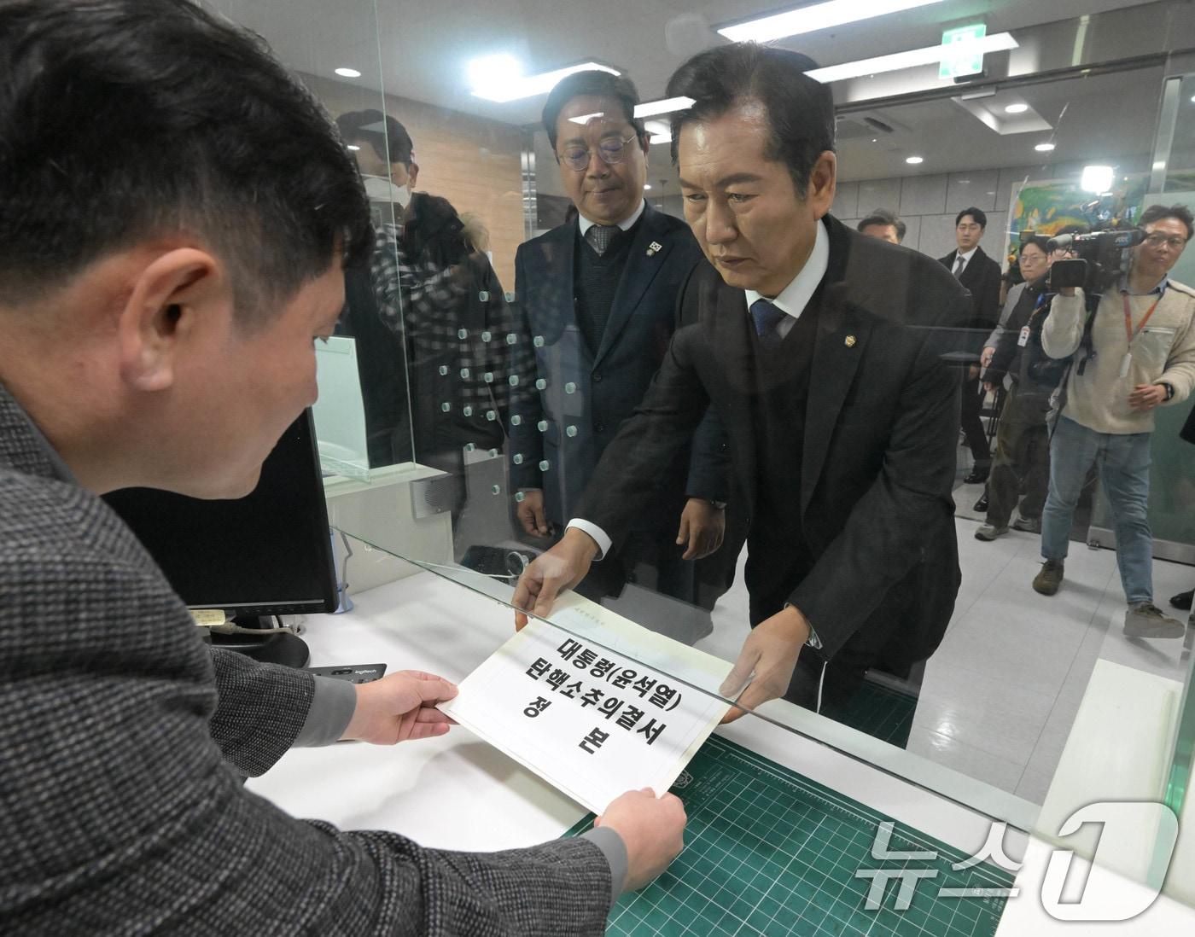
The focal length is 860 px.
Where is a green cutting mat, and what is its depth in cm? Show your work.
Position in the image: (876, 712)
Endpoints: (824, 704), (912, 718)
Size in the image = √((912 - 824)² + (718 - 704)²) = 89 px
True size ≈ 13.9 cm
Depth = focal length × true size / size in the image = 860 × 13.9 / 89 = 134.3 cm
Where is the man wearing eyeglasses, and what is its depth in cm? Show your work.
Position in the image: (609, 348)
Endpoints: (581, 75), (677, 635)
Size in the image = √((677 - 581)² + (635 - 75)²) = 568 px
True size ≈ 98.7 cm
Depth = focal length × true size / size in the image = 860 × 98.7 / 568 = 149.4 cm
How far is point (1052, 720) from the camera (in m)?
1.17
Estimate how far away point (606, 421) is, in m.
1.56
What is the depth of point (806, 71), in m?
1.12
